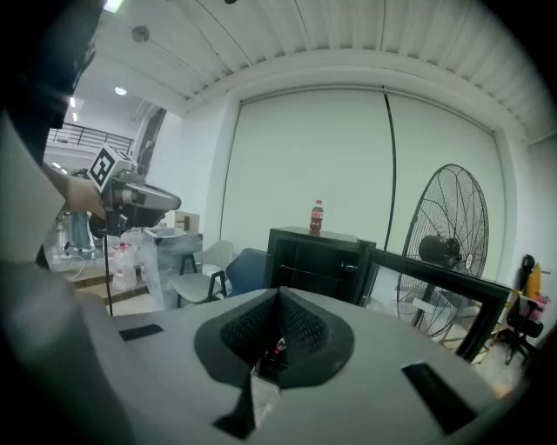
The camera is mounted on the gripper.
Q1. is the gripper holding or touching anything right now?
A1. Nothing that I can see

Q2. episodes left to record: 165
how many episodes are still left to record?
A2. There are 165 episodes left to record.

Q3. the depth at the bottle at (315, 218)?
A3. about 0.637 m

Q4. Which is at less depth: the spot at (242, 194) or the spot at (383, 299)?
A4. the spot at (383, 299)

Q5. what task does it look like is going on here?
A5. Not certain, but it may be reaching for the bottle on the black cabinet.

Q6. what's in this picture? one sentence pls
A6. A wrist-style fisheye view of a white-walled indoor space, with dark gripper fingers in front, a black cabinet with a bottle on top, a large black fan on the right and some chairs on the left.

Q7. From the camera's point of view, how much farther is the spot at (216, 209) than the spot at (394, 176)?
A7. about 0.576 m

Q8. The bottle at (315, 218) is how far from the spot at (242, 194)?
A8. about 0.979 m

